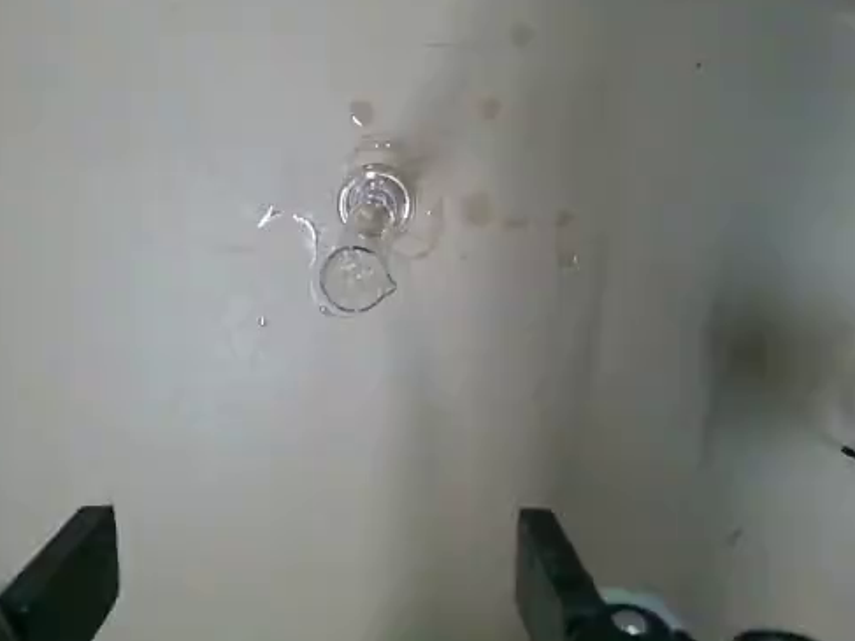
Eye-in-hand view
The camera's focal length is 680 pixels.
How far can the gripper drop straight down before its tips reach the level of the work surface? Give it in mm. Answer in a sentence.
The tips are 393 millimeters up.
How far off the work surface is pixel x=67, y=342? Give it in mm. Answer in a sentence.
Its height is 0 millimeters.
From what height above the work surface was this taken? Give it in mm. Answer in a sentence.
The camera is at 529 millimeters.
